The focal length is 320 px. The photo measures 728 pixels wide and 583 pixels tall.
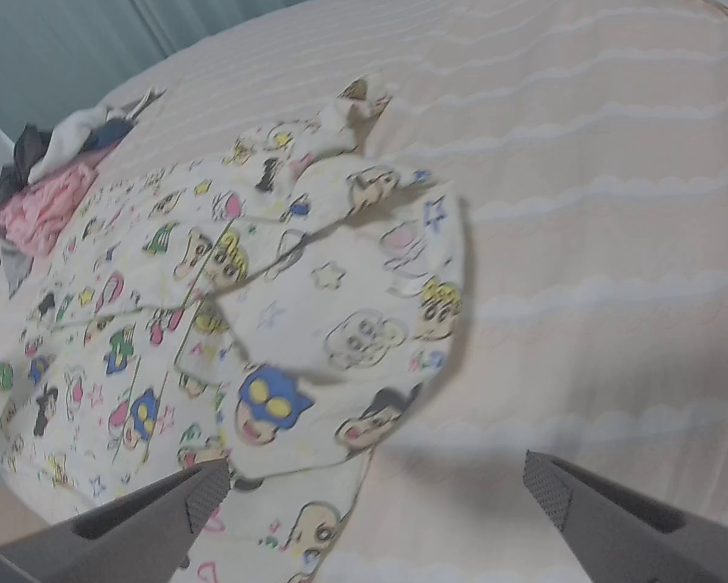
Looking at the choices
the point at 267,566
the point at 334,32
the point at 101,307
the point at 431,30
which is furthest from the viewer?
the point at 334,32

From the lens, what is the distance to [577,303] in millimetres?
163

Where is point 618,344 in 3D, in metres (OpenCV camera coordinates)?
(0.141, 0.028, 0.144)

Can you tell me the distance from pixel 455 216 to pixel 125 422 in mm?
304

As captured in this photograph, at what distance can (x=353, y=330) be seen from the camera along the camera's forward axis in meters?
0.196

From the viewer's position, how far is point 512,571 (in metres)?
0.112

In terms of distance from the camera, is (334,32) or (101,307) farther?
(334,32)

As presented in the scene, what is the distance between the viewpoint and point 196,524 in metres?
0.067

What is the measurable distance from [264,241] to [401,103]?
214 millimetres

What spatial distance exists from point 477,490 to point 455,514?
1.7 centimetres

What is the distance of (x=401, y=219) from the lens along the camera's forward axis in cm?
23.6

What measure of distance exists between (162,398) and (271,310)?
0.118 meters

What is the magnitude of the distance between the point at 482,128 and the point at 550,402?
0.236 m

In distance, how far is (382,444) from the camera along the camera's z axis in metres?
0.167

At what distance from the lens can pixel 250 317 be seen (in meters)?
0.227

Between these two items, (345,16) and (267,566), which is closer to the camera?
(267,566)

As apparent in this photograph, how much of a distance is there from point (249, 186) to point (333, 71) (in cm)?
26.1

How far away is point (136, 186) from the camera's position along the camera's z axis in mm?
393

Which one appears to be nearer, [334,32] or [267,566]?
[267,566]

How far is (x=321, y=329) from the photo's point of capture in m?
0.200

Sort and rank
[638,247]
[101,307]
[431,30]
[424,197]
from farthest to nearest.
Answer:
[431,30]
[101,307]
[424,197]
[638,247]

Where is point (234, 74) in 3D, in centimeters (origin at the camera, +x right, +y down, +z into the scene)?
(-27.2, -45.6, 56.0)

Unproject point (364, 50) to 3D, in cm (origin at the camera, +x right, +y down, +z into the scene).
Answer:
(0.0, -38.8, 43.9)
